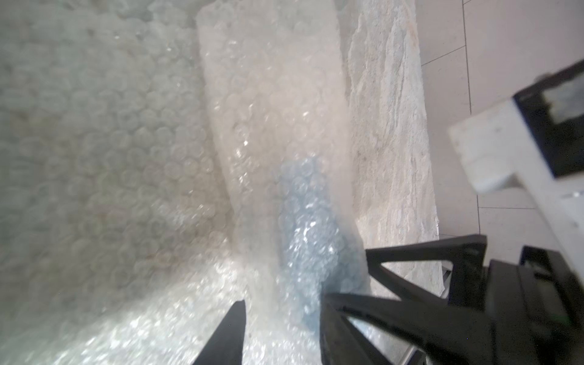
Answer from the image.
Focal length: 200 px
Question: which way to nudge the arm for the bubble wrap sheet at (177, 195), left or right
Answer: I'd say left.

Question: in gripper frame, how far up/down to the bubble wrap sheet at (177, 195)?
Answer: It's 0.029 m up.

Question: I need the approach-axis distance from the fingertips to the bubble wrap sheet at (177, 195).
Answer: 0.043 m more.

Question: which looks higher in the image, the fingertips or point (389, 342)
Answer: The fingertips are higher in the image.

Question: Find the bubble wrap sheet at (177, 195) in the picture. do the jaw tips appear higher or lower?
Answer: In the picture, the jaw tips appear lower than the bubble wrap sheet at (177, 195).

